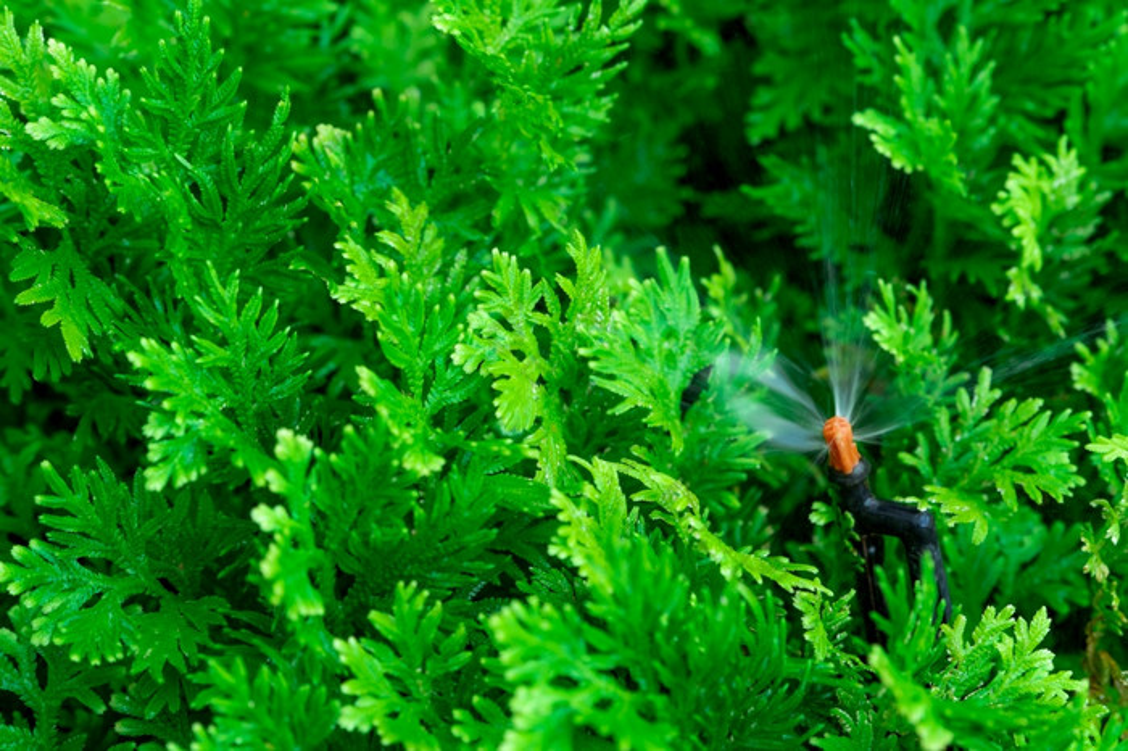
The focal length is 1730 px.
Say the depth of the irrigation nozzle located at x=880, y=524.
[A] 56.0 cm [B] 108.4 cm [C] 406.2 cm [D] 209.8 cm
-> [A]
